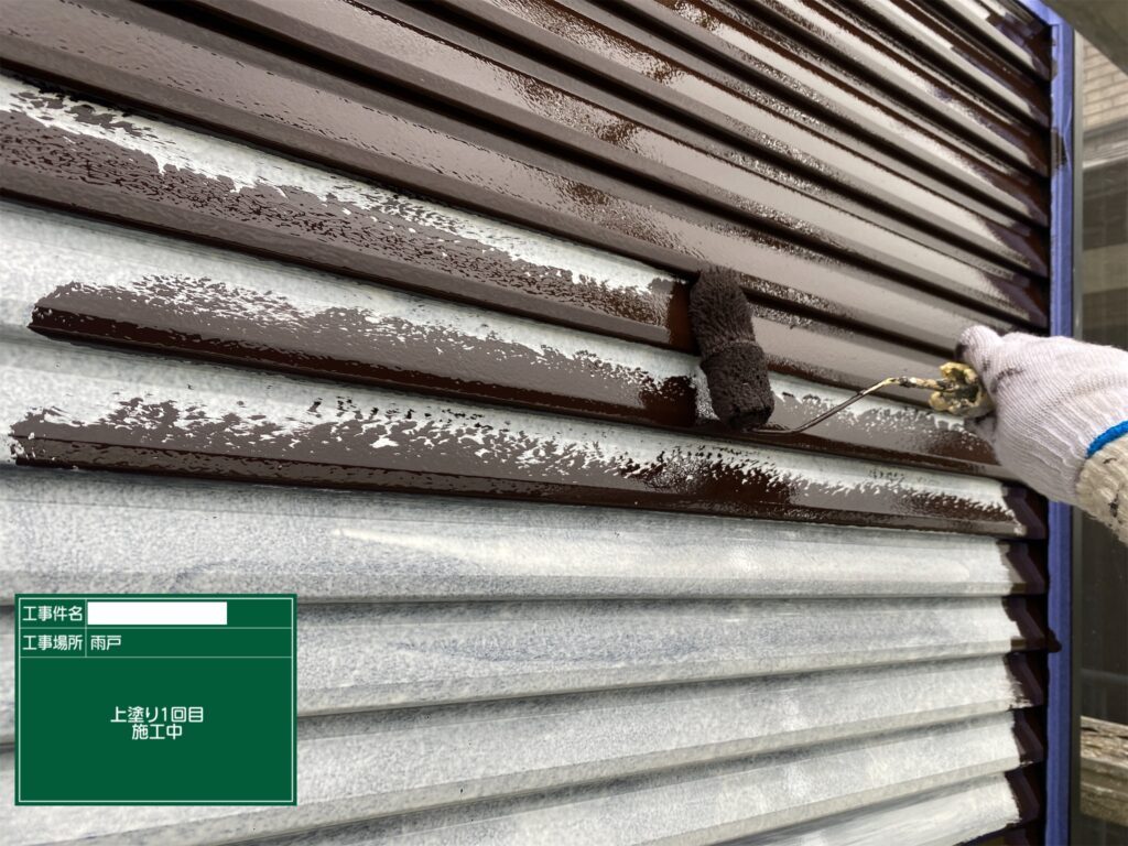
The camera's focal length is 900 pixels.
How wide is the paint roller where the fingers would close on it? No need to be exact. 102 mm
Depth of the paint roller from the viewer? No need to be exact. 545 mm
